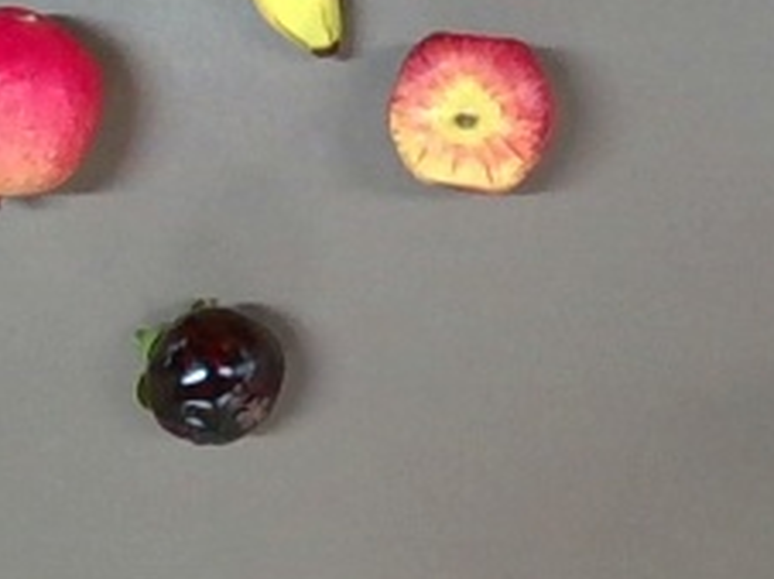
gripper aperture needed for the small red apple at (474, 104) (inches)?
~2.5 in
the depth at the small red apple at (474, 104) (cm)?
~52.6 cm
